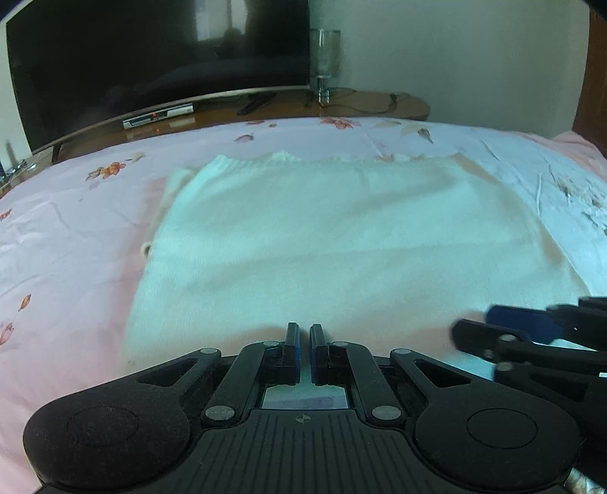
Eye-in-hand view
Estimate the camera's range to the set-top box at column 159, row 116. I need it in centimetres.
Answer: 80.1
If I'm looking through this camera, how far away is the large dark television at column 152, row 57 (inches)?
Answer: 25.2
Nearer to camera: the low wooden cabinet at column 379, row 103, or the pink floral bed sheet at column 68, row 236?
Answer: pink floral bed sheet
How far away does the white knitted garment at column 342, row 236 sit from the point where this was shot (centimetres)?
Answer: 22.6
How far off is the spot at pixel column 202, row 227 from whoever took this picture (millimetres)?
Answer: 232
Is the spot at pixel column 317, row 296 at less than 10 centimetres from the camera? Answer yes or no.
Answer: No.
